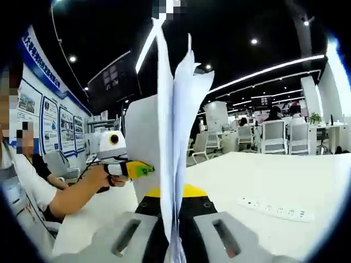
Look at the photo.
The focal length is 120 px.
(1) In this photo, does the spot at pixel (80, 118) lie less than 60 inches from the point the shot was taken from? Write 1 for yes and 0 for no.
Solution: 0
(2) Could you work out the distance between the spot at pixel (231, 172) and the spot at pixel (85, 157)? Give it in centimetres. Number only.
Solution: 453.5
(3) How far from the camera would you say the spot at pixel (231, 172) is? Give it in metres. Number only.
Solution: 0.536
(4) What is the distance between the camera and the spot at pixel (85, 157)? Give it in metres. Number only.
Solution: 3.225
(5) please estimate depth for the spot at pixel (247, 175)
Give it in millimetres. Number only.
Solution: 453
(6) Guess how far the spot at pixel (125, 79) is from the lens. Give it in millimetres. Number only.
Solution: 682
